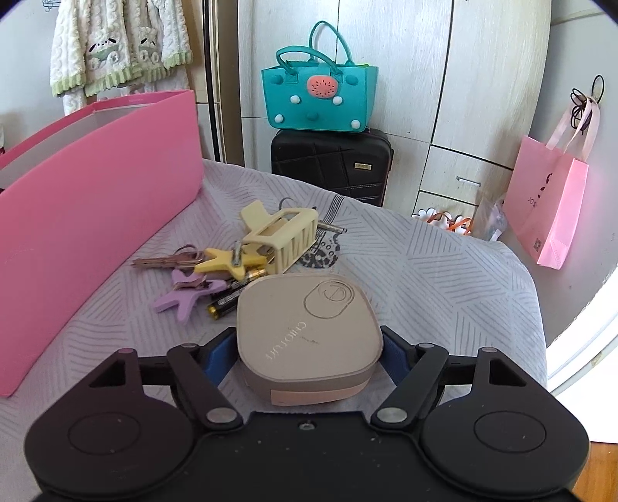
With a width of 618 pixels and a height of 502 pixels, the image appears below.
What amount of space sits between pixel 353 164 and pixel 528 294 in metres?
0.666

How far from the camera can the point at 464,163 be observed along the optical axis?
0.866 meters

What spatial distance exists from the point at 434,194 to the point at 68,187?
1.099m

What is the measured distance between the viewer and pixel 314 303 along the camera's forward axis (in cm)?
13.3

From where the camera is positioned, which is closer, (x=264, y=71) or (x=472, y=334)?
(x=472, y=334)

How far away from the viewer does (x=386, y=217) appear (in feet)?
0.839

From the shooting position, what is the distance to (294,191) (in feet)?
0.921

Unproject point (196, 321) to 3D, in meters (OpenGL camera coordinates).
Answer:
(-0.071, -0.033, -0.175)

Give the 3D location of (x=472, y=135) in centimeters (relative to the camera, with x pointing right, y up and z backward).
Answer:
(57.2, 46.1, -78.3)

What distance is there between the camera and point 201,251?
21.8cm

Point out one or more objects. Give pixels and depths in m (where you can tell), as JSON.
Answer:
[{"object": "teal bag", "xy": [318, 97], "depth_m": 0.688}, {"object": "pink box", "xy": [97, 193], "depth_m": 0.161}, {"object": "pink paper bag", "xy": [549, 208], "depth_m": 0.466}, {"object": "grey striped cover", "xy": [444, 278], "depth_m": 0.210}, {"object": "beige compact case", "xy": [305, 328], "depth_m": 0.122}, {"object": "battery", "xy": [232, 297]}]

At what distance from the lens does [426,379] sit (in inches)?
2.84

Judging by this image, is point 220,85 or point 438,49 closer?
point 438,49

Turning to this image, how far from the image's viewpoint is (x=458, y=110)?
29.22 inches

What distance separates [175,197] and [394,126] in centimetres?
85.7

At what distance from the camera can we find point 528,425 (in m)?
0.044

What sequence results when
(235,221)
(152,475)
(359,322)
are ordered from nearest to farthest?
(152,475) < (359,322) < (235,221)

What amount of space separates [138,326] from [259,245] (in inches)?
4.04
